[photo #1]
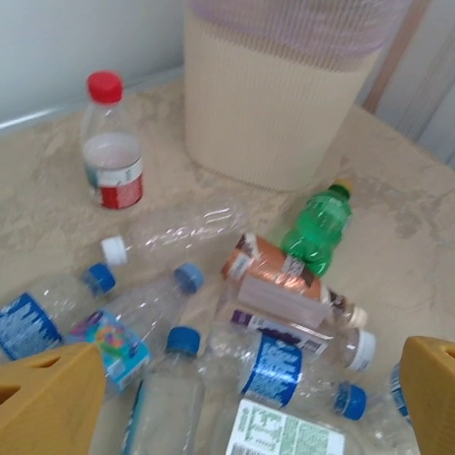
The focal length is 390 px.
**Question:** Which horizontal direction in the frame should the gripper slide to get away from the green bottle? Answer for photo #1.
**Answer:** left

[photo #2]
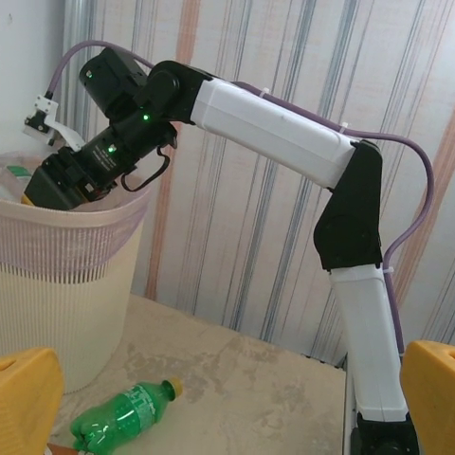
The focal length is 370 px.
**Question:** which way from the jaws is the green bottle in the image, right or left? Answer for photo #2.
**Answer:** left

